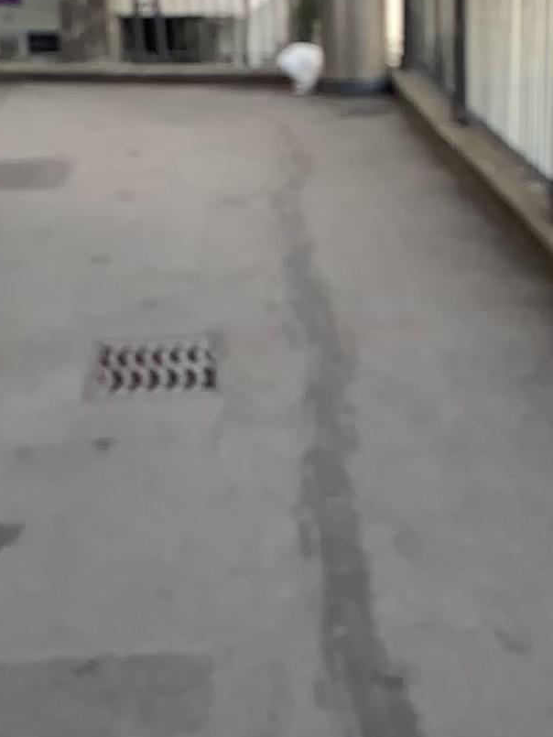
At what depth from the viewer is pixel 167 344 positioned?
4.63 metres

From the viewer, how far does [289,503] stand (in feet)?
11.2

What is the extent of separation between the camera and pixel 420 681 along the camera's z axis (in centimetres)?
263

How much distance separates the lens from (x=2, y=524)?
3.36m

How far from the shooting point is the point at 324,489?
136 inches

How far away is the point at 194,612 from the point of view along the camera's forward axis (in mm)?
2922
